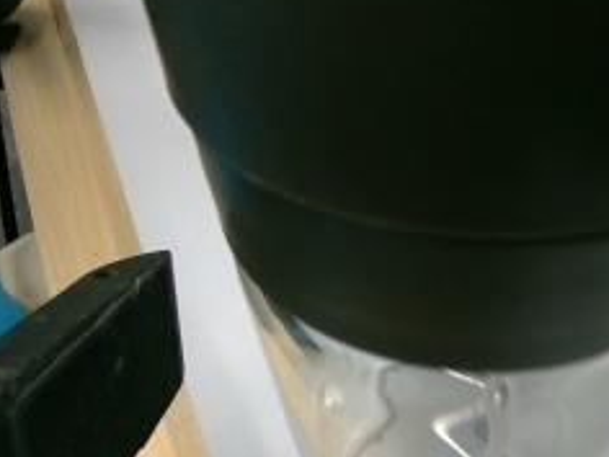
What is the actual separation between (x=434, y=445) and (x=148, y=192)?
16.4cm

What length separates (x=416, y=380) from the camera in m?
0.175

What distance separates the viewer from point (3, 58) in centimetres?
40.5

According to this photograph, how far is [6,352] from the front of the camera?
0.063 m

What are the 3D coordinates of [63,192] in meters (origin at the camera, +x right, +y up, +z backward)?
(-0.112, 0.017, -0.287)

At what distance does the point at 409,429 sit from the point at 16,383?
12.9 cm

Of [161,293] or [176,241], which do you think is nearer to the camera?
[161,293]

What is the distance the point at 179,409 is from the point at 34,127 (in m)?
0.221

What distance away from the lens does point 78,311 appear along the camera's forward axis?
7.0 cm

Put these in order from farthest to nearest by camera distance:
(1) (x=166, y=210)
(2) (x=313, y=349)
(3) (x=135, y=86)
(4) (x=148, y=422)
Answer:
1. (3) (x=135, y=86)
2. (1) (x=166, y=210)
3. (2) (x=313, y=349)
4. (4) (x=148, y=422)

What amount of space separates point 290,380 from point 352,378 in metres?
0.020

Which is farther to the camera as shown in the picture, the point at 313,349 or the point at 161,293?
the point at 313,349

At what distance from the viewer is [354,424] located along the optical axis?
6.57 inches

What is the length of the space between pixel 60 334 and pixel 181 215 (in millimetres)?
181

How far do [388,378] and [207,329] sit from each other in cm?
6.5

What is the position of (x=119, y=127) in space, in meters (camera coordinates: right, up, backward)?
(-0.090, 0.050, -0.298)

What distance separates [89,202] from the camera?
0.904 ft

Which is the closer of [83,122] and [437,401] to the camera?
[437,401]

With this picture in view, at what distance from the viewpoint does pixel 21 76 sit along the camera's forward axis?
38.3 cm

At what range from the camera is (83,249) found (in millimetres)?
252

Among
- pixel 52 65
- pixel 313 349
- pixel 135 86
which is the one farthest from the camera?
pixel 52 65

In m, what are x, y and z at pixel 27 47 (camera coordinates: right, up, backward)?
(-0.183, 0.122, -0.411)

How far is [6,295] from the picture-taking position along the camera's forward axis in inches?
11.60
